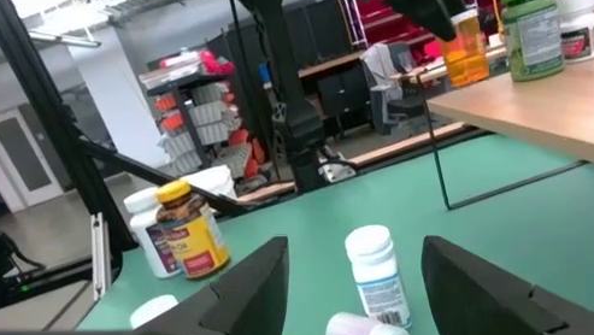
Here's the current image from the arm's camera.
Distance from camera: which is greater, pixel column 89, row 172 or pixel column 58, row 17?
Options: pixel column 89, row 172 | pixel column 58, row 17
pixel column 58, row 17
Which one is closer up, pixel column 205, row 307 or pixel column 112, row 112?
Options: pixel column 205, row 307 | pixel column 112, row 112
pixel column 205, row 307
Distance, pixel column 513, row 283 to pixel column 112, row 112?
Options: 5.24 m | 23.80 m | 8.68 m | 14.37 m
5.24 m
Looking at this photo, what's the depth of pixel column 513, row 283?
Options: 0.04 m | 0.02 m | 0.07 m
0.07 m
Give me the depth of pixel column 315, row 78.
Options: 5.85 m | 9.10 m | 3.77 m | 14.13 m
3.77 m
